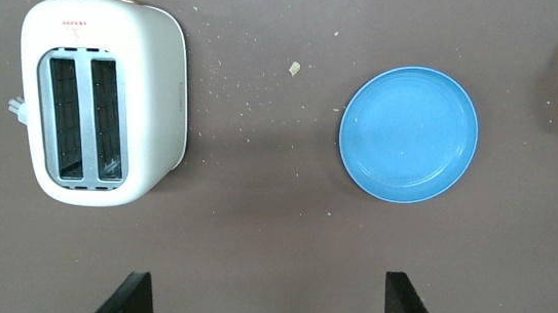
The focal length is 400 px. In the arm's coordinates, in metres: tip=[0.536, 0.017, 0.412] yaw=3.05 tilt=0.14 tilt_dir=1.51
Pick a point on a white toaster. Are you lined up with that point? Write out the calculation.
White toaster: pixel (103, 106)
Where the gripper would land: (286, 107)
Gap right in the picture ≈ -0.199 m
Gap up in the picture ≈ 0.029 m
Picture right, in the arm's axes = (cos(yaw), sin(yaw)) = (cos(3.05), sin(3.05)) = (-0.996, 0.091)
Picture up, in the arm's axes = (-sin(yaw), cos(yaw)) = (-0.091, -0.996)
Move = gap right · picture right + gap up · picture up = -0.199 · (-0.996, 0.091) + 0.029 · (-0.091, -0.996) = (0.196, -0.047) m
New position = tip + move = (0.536, 0.017) + (0.196, -0.047) = (0.732, -0.030) m
Distance to move = √(0.196² + (-0.047)²) = 0.202 m
Lined up (within 0.02 m)? 0.202 ≥ 0.02, so no
